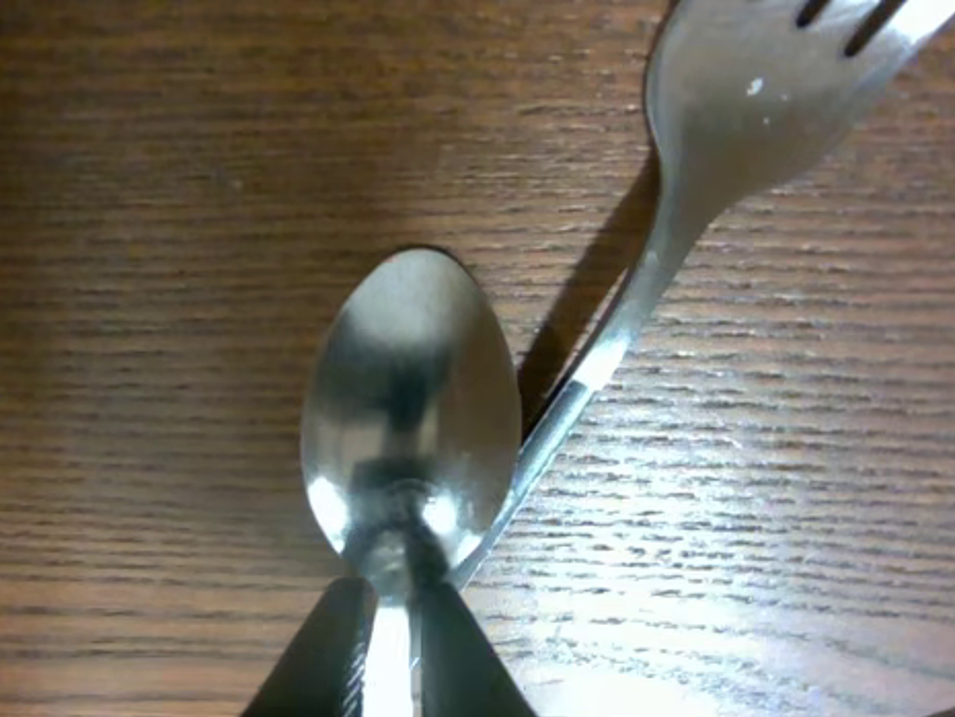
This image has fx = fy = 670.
end effector to the fork seen at (x=744, y=103) axial (mm):
9
end effector tip to the lone spoon seen at (x=413, y=420) distance (mm):
29
sideways and up-down fingertip shift to the fork seen at (x=744, y=103) (mm; count right and up as positive):
(41, 67)
